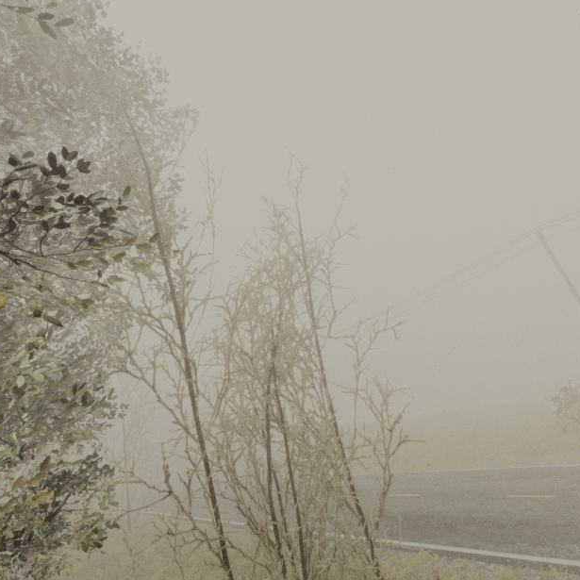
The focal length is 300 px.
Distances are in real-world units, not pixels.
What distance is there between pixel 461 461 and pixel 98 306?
2038cm

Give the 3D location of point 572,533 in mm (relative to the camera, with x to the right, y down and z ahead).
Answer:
(7826, 6744, 8264)

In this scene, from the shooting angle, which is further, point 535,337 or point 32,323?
point 535,337

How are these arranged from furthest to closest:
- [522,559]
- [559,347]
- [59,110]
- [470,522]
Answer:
[559,347]
[470,522]
[522,559]
[59,110]

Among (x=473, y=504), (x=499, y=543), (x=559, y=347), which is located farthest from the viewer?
(x=559, y=347)

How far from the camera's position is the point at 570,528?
27.8ft

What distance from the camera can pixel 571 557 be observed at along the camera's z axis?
747 centimetres

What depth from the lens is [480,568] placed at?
26.8ft

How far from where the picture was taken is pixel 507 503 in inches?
420

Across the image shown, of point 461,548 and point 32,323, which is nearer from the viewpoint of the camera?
point 32,323

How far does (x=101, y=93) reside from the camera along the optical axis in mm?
7784

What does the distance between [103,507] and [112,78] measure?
10.0 metres

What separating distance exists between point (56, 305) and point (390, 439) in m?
7.84

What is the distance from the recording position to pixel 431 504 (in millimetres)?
12167

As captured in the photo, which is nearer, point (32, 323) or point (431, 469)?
point (32, 323)

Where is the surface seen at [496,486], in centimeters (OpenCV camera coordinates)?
(841, 800, 1218)

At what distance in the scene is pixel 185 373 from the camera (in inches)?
226

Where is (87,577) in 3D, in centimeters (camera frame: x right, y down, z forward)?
(-964, 1368, 1411)

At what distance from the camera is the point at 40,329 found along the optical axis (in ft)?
23.8

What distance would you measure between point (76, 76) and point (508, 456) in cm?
2314

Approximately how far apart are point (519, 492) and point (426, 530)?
395cm
